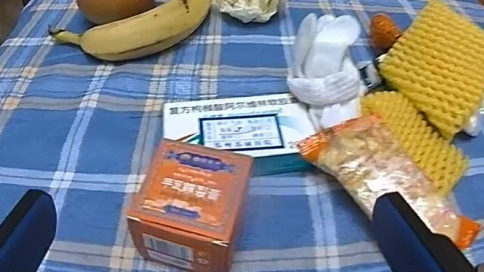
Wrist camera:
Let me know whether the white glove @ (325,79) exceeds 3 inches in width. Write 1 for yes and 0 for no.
0
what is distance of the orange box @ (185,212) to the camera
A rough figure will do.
Around 6 inches.
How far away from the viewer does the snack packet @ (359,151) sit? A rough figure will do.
Around 7 inches.
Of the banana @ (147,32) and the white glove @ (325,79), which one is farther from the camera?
The banana.
